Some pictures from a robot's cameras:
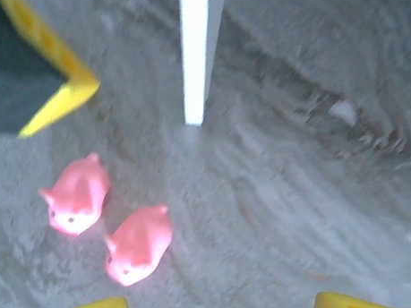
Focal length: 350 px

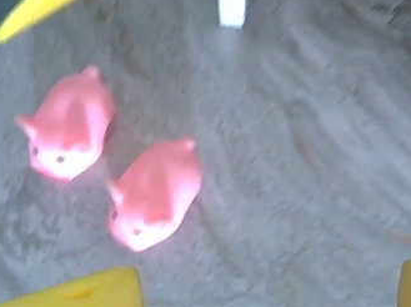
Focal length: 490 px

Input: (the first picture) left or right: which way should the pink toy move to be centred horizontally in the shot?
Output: right
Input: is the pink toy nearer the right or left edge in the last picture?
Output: left
